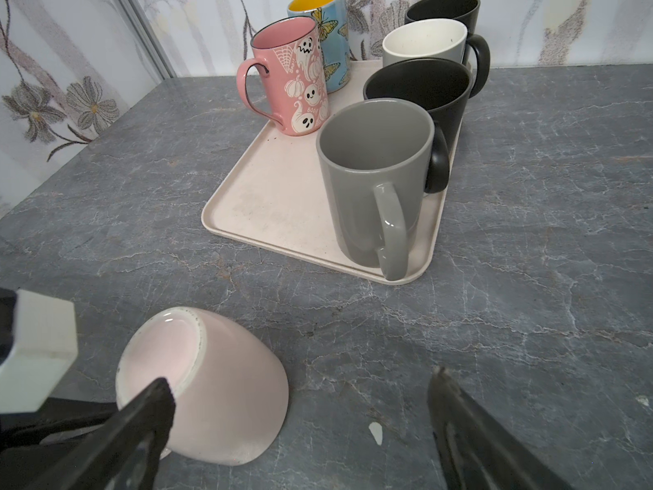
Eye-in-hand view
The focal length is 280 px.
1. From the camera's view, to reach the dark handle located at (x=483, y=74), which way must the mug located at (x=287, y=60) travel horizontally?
Right
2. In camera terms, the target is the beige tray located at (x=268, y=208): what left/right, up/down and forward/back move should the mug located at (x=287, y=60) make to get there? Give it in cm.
2.3 centimetres left / 16.6 centimetres down / 0.9 centimetres forward
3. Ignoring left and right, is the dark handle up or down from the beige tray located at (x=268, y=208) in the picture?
Up
